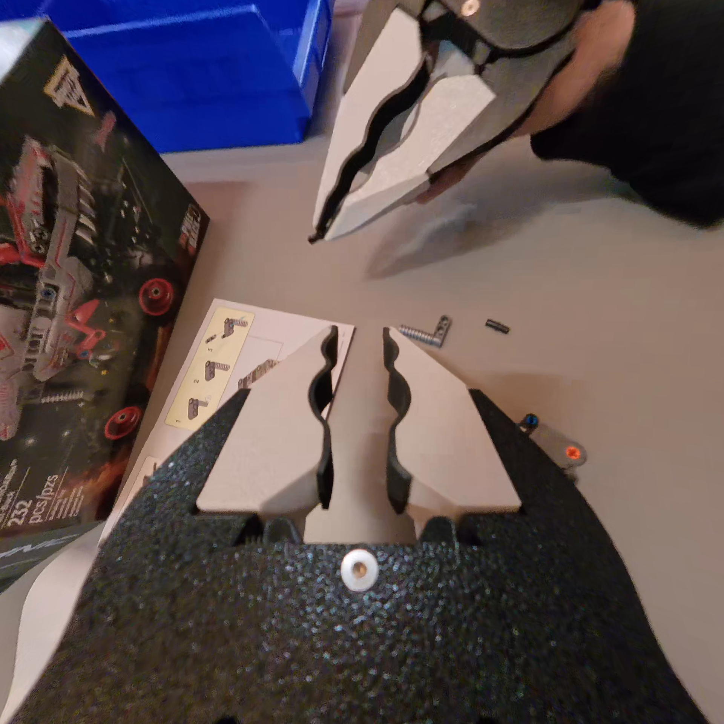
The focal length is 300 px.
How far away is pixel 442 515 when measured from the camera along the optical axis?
0.216ft

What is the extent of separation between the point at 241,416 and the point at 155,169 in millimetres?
247

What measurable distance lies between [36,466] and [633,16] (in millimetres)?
390

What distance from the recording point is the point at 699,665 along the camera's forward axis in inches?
5.85

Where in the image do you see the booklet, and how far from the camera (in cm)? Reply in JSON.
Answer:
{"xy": [250, 352], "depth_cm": 23.9}

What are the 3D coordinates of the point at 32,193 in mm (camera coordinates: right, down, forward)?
(-172, -88, 158)

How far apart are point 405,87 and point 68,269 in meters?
0.209

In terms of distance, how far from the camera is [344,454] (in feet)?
0.672

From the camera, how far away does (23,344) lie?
15.9 cm

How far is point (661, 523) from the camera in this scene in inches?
6.65

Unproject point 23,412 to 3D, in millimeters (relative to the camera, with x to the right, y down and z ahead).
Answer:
(-179, 27, 161)

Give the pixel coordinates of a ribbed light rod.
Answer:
[417,335]

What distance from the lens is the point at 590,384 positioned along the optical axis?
197 millimetres

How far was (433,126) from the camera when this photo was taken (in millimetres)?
147

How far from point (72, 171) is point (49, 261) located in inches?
2.18

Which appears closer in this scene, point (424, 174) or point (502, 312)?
point (424, 174)

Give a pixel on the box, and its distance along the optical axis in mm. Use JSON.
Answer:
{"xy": [78, 293], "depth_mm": 182}

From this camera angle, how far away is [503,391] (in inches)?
8.00

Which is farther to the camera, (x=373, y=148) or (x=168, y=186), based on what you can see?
(x=168, y=186)

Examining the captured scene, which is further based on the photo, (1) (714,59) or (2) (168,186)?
(2) (168,186)
